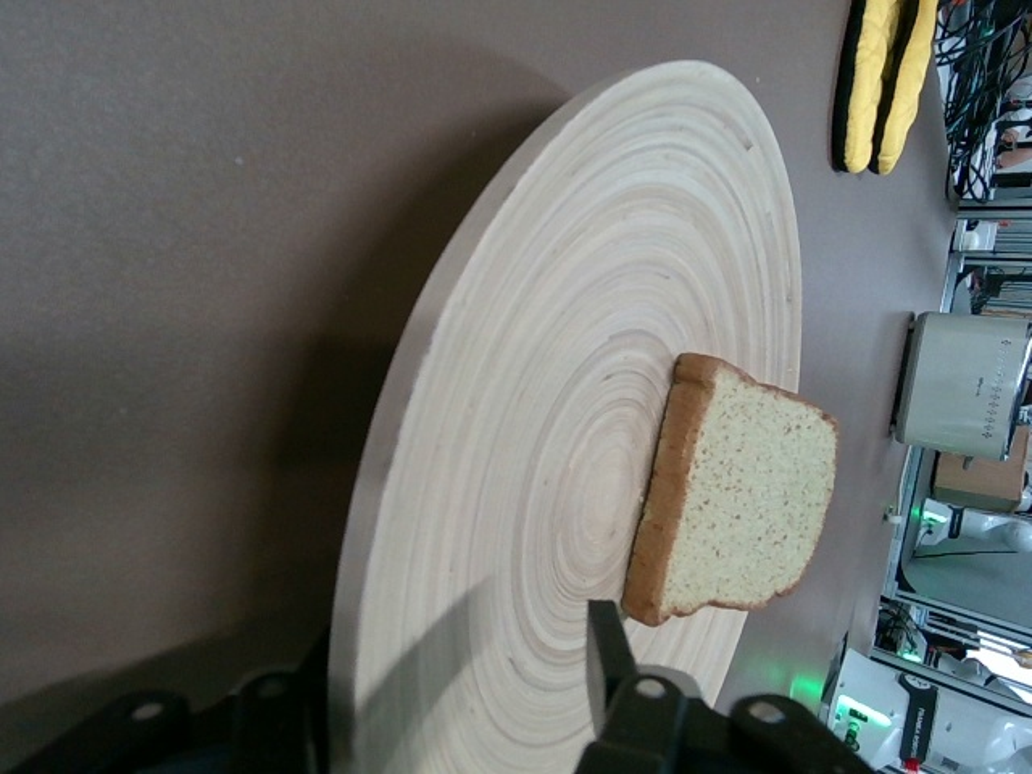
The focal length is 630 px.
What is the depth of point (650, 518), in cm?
25.4
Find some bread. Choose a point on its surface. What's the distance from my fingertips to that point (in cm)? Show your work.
Where the fingertips would meet: at (481, 630), depth ~ 16.4 cm
Bread: at (744, 468), depth ~ 27.6 cm
Ahead = object depth - fingertip depth = 27.6 - 16.4 = 11.2 cm
Right of the fingertips ~ 10.9 cm
Down from the fingertips ~ -2.9 cm
Total distance = sqrt(ahead**2 + right**2 + down**2) = sqrt(11.2**2 + 10.9**2 + (-2.9)**2) = 15.9 cm
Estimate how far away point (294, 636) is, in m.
0.152
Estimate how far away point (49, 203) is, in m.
0.099
